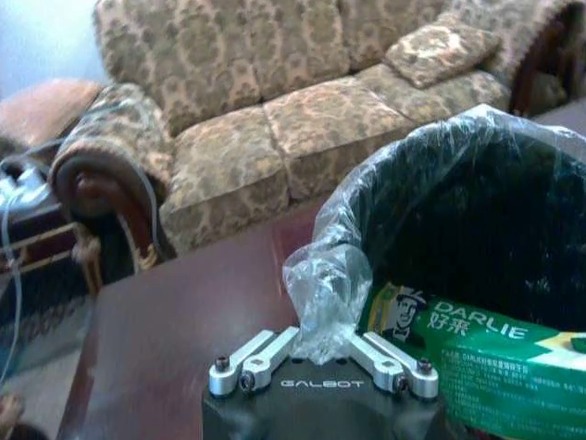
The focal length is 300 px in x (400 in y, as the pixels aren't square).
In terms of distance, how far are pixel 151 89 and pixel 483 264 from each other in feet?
5.628

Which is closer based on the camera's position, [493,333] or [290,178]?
[493,333]

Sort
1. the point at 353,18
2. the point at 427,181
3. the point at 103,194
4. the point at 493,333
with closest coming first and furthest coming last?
the point at 493,333
the point at 427,181
the point at 103,194
the point at 353,18

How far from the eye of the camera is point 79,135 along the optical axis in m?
1.166

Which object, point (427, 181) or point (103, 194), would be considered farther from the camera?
point (103, 194)

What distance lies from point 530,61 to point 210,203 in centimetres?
154.9

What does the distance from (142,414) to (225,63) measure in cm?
140.8

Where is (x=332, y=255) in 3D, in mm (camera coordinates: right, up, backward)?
(23, -15, -175)

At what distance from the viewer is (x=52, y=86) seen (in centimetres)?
155.9

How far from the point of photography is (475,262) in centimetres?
26.2

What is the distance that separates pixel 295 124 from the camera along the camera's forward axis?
4.695ft

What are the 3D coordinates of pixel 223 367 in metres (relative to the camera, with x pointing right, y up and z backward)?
(-0.031, -0.050, -0.135)

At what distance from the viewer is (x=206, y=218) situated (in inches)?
50.02

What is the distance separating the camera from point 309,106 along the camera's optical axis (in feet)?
5.040

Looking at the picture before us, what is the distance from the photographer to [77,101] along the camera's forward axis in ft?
4.943

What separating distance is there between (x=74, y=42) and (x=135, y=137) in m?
0.880

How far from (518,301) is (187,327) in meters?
0.666

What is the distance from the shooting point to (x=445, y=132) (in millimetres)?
220

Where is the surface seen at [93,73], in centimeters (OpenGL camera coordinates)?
(-119.4, 65.5, -180.3)

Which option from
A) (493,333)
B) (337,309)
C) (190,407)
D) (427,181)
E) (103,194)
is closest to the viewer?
(337,309)

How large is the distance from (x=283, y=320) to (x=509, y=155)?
0.542 metres

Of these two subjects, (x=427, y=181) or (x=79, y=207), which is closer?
(x=427, y=181)

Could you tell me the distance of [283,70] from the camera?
1.722 m
